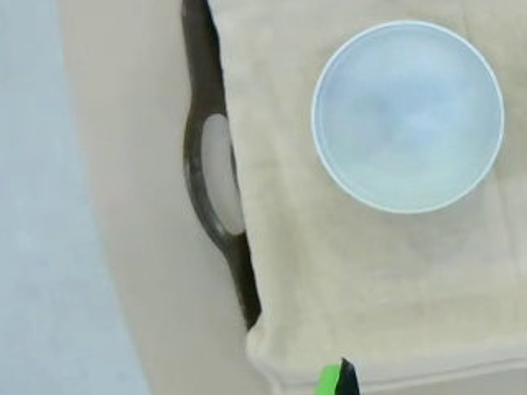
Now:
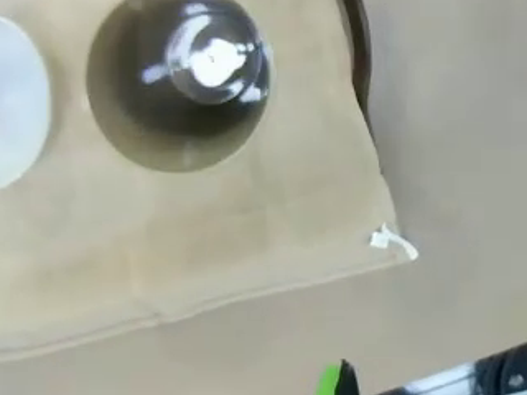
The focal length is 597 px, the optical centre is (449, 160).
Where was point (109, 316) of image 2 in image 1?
[483, 355]
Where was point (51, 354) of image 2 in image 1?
[398, 389]
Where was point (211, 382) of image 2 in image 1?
out of view
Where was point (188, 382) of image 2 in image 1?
out of view
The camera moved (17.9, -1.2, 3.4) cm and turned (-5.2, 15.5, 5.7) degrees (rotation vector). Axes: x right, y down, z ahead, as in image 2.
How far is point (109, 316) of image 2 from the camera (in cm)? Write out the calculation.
Same point in image 1: (483, 355)
Lens distortion: too large to triangulate
Depth by eye ≈ 39.2 cm
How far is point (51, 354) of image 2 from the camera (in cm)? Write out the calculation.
Same point in image 1: (398, 389)
Lens distortion: too large to triangulate
Depth by eye ≈ 38.6 cm
